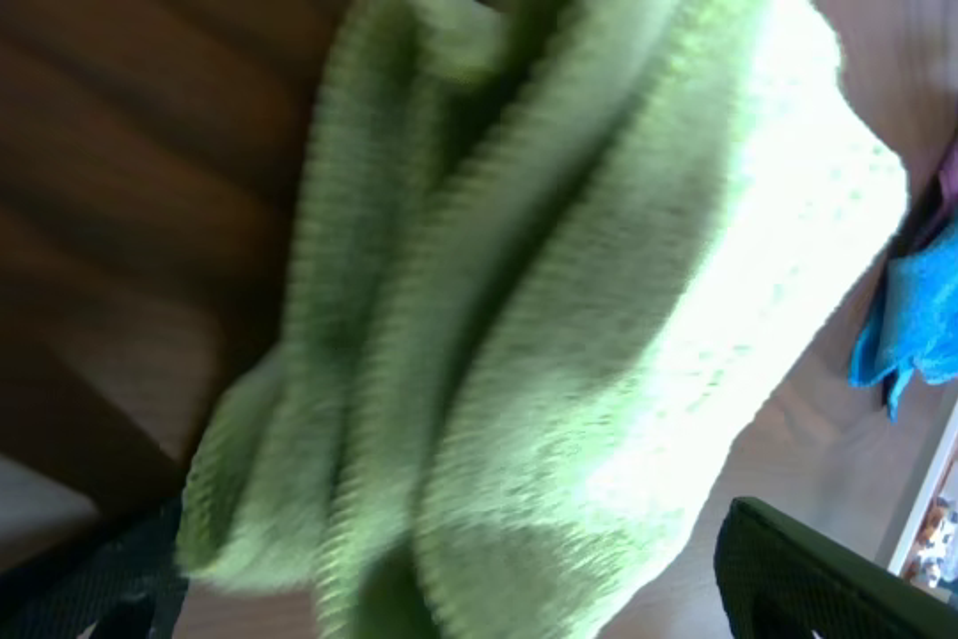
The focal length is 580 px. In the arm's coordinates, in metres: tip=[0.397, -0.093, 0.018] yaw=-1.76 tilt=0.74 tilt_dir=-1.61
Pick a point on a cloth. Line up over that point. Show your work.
Cloth: pixel (582, 245)
Where the gripper would land: (441, 524)
Gap right in the picture ≈ 0.018 m
Gap up in the picture ≈ 0.046 m
Picture right, in the arm's axes = (cos(yaw), sin(yaw)) = (cos(-1.76), sin(-1.76)) = (-0.188, -0.982)
Picture up, in the arm's axes = (-sin(yaw), cos(yaw)) = (0.982, -0.188)
Move = gap right × picture right + gap up × picture up = 0.018 × (-0.188, -0.982) + 0.046 × (0.982, -0.188) = (0.042, -0.026) m
New position = tip + move = (0.397, -0.093) + (0.042, -0.026) = (0.439, -0.119) m
Distance to move = √(0.042² + (-0.026)²) = 0.049 m
Lined up already (within 0.02 m)? 0.049 ≥ 0.02, so no
